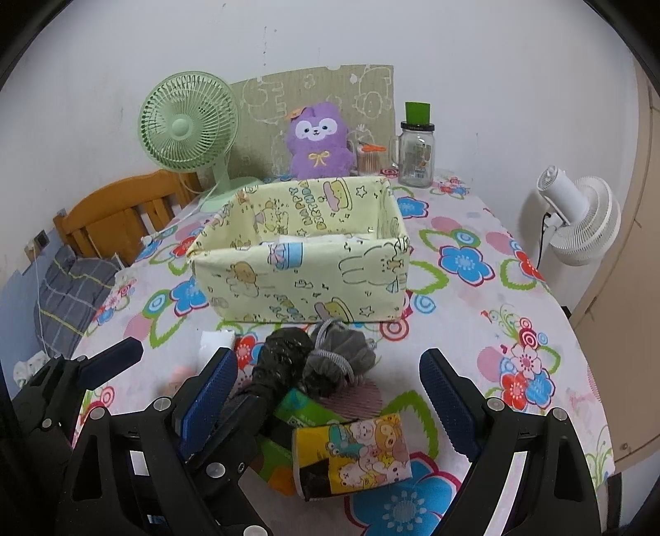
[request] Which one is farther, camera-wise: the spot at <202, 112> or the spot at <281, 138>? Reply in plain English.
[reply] In terms of distance to the camera, between the spot at <202, 112> and the spot at <281, 138> the larger belongs to the spot at <281, 138>.
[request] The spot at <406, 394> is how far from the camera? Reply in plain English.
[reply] By my estimate, the spot at <406, 394> is 0.192 m from the camera.
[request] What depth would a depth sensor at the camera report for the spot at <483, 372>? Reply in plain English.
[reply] The camera sees the spot at <483, 372> at a depth of 0.191 m.
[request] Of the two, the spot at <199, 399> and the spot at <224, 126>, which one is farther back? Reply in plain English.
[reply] Of the two, the spot at <199, 399> and the spot at <224, 126>, the farther is the spot at <224, 126>.
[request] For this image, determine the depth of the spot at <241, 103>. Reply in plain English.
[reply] Along the camera's viewing axis, the spot at <241, 103> is 0.501 m out.
